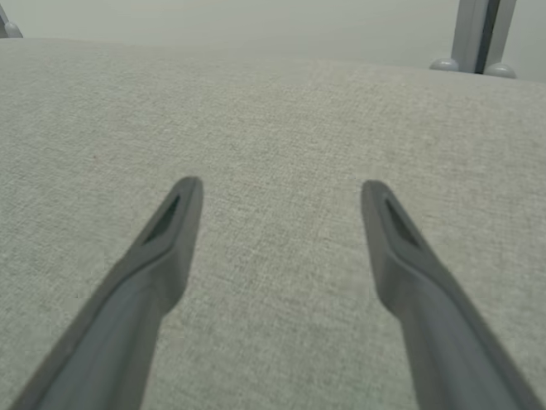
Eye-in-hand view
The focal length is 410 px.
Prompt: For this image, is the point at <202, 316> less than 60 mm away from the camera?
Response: No

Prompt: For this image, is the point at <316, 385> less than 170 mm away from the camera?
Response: Yes

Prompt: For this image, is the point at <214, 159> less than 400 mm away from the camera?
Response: Yes

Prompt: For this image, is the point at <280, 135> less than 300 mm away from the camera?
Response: Yes

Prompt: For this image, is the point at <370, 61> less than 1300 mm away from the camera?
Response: Yes

